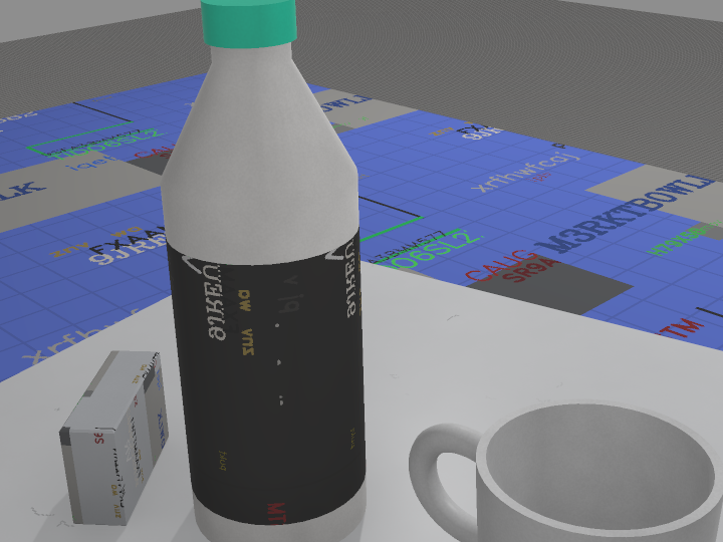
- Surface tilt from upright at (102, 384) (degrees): 90
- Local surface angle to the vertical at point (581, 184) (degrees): 90
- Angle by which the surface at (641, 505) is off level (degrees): 87
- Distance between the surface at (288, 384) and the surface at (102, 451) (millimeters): 83
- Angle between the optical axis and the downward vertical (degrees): 66
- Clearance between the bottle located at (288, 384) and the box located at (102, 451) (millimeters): 23
